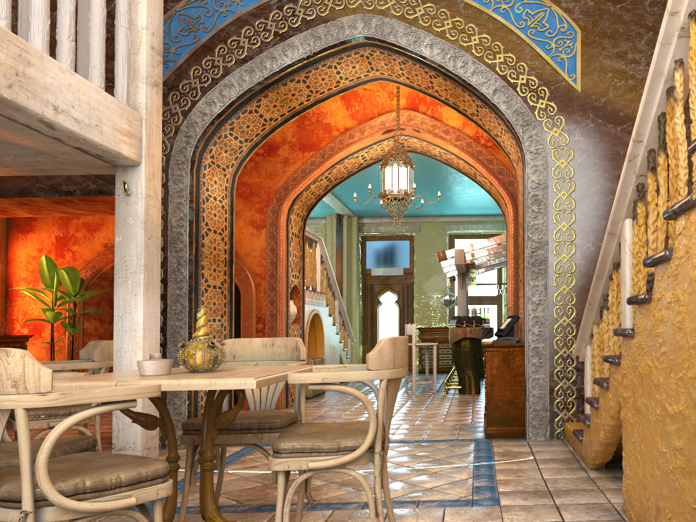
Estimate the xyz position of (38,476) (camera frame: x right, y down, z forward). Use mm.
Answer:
(-1058, 769, 2449)

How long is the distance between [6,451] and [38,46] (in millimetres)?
2310

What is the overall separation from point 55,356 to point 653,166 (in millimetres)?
10054

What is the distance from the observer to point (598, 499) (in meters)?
3.94

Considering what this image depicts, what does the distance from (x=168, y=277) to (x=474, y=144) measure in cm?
517

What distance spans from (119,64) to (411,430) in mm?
4735

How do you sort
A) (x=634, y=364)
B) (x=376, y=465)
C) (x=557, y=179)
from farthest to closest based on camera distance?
(x=557, y=179) → (x=634, y=364) → (x=376, y=465)

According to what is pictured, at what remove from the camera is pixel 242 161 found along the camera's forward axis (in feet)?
27.7

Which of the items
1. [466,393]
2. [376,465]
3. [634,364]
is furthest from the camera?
[466,393]

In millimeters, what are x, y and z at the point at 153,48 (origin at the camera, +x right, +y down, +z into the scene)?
(-1451, -1602, 5366)

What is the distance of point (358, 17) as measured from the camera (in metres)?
7.12

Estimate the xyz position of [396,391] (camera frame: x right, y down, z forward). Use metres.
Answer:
(0.26, 0.70, 3.36)

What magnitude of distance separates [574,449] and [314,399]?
6512 millimetres

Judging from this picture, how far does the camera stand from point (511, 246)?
9667 millimetres

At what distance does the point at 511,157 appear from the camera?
7.58m

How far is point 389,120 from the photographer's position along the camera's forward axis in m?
10.2

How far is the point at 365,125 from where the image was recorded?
10.3 m

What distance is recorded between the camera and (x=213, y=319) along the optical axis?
7734 mm

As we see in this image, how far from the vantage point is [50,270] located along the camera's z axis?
34.8 ft

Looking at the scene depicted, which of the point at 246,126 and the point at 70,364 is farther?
the point at 246,126

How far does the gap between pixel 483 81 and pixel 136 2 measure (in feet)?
10.8

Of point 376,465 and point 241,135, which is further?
point 241,135

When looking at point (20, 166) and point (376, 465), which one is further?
point (20, 166)
